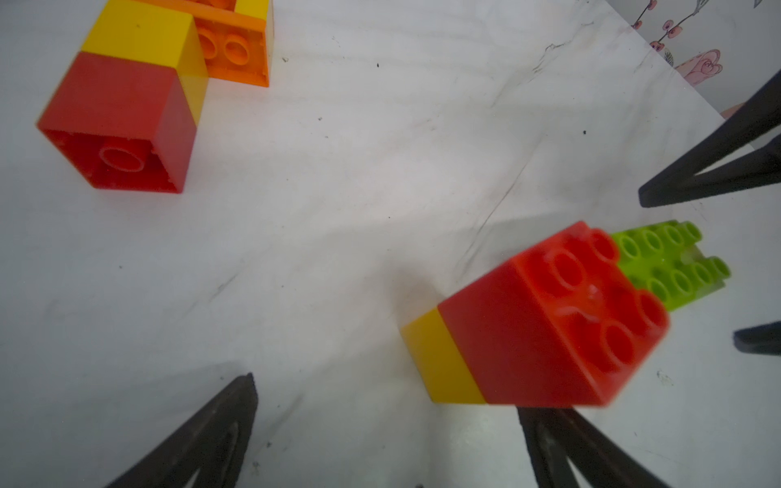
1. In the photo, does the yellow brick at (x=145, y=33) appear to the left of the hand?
yes
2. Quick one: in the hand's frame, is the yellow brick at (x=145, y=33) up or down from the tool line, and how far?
It's 109 millimeters up in the gripper's frame.
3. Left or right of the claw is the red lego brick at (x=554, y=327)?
That's right.
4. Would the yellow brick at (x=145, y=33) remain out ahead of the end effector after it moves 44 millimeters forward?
yes
